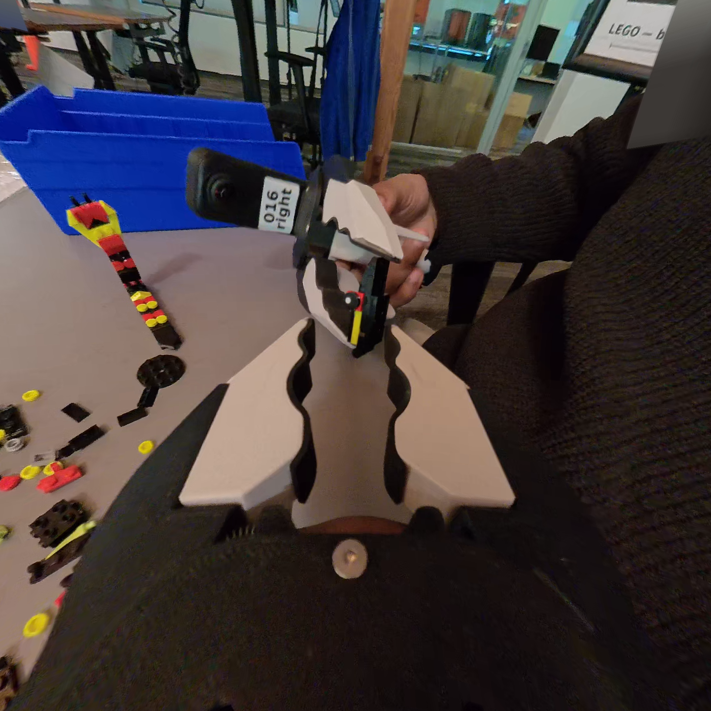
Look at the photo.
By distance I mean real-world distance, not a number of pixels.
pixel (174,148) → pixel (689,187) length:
41.9 cm
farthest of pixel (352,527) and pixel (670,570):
Pixel (352,527)
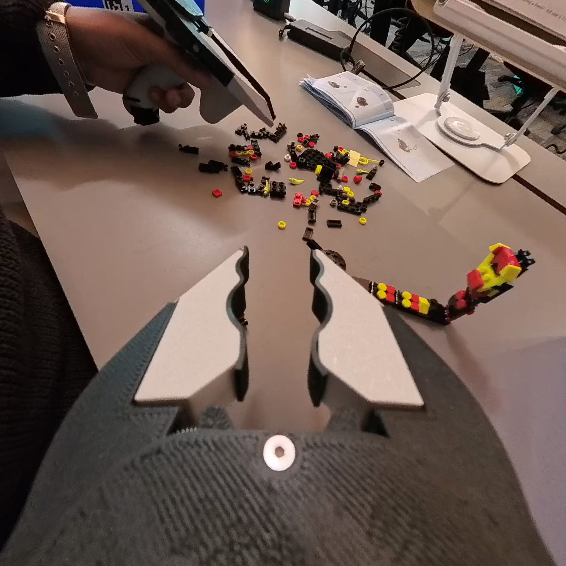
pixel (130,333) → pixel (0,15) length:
27.7 cm
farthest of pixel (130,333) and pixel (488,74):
Pixel (488,74)
